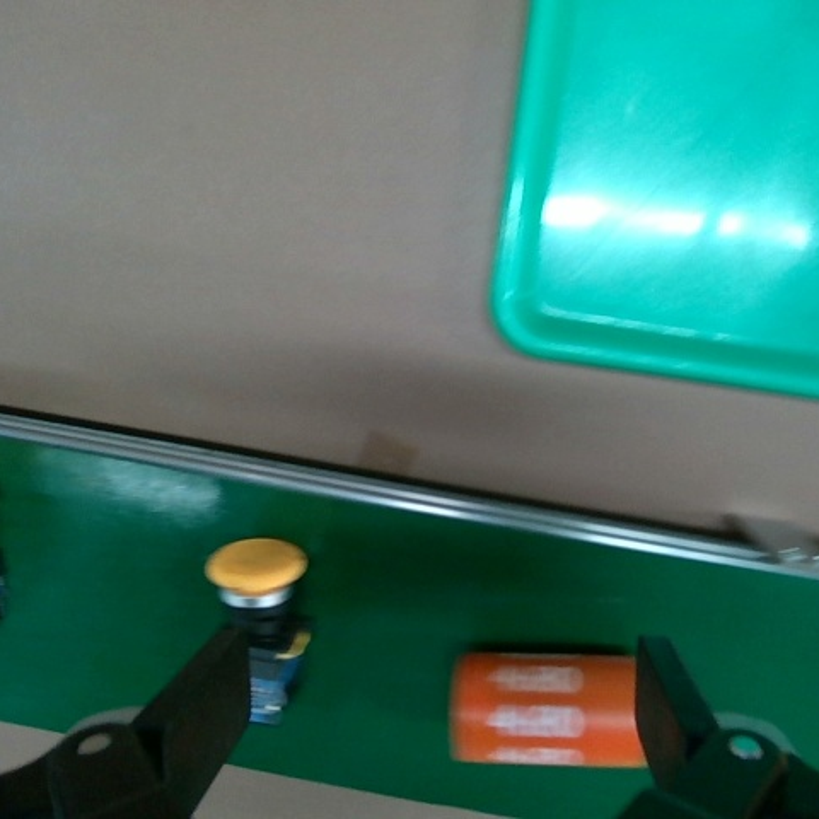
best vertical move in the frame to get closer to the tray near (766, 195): up
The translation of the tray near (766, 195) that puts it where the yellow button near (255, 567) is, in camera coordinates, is 10 in to the left, 7 in down and 2 in back.
